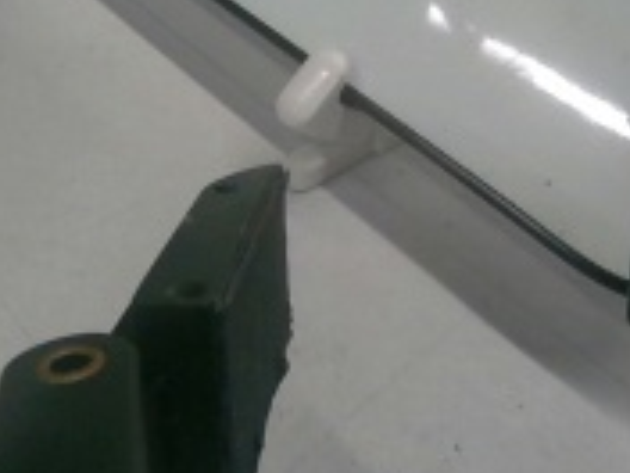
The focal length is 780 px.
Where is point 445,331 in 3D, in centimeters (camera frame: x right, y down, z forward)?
(3.2, 2.3, 18.6)

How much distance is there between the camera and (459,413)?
17.2cm

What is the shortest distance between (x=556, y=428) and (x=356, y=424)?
0.044 meters

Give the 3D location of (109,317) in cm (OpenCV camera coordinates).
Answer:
(-4.8, 1.9, 19.1)

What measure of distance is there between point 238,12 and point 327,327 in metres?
0.094

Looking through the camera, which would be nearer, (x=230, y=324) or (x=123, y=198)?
(x=230, y=324)

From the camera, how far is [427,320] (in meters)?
0.188

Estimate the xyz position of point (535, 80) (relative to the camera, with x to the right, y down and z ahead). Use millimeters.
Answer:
(50, -36, 172)

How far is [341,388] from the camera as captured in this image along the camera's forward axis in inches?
6.99

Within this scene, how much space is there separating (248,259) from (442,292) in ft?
0.388

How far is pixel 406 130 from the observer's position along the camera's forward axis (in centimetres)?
18.6

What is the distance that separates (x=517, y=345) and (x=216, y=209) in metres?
0.113

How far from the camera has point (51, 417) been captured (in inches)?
2.55

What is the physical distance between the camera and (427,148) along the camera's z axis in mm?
183

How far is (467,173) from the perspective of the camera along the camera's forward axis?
0.581ft

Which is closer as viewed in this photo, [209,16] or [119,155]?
[119,155]

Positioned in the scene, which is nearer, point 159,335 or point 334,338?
point 159,335

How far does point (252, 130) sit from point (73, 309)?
0.241 feet

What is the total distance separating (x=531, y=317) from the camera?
188 mm

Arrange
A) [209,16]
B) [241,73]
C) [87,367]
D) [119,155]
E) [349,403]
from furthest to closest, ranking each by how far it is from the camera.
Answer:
[209,16] > [241,73] > [119,155] > [349,403] > [87,367]

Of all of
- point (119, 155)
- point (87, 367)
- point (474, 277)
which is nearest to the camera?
point (87, 367)

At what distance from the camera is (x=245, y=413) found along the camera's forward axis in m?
0.079

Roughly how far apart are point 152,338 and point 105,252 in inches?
5.30
